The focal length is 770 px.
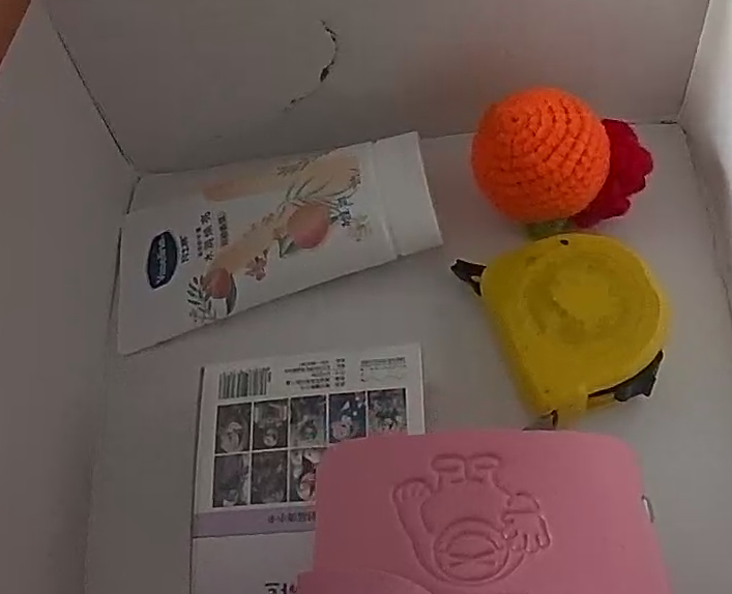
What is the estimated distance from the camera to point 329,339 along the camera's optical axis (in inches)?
9.53

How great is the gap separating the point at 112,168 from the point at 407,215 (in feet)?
0.383

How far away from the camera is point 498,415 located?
221 millimetres

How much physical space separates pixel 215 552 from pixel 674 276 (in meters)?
0.163

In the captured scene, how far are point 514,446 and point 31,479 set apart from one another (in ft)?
0.434

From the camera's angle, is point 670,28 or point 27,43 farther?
point 670,28

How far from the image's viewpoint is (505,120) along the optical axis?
0.225 meters

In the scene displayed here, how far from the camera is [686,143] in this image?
0.264 m

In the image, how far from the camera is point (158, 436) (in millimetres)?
236

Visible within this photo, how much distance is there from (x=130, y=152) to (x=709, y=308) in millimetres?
213

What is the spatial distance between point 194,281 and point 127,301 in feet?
0.096

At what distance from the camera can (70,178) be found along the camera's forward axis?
0.242 m

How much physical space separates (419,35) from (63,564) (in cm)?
19.2

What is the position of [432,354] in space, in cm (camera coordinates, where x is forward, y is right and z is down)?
(23.4, 2.0, 1.7)

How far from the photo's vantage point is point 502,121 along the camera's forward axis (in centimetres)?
22.5

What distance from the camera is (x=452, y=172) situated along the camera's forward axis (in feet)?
0.880

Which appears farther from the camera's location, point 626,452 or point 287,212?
point 287,212

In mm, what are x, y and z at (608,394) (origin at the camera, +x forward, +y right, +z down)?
(212, 69, 27)

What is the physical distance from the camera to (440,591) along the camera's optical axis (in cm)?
13.6

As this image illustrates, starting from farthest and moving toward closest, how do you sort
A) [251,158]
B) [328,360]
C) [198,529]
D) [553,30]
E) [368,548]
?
1. [251,158]
2. [553,30]
3. [328,360]
4. [198,529]
5. [368,548]

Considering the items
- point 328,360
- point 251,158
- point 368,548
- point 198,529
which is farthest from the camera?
point 251,158

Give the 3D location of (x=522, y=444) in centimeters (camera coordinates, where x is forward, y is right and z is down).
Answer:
(15.8, 3.3, 3.1)

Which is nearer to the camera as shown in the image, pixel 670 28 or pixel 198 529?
pixel 198 529
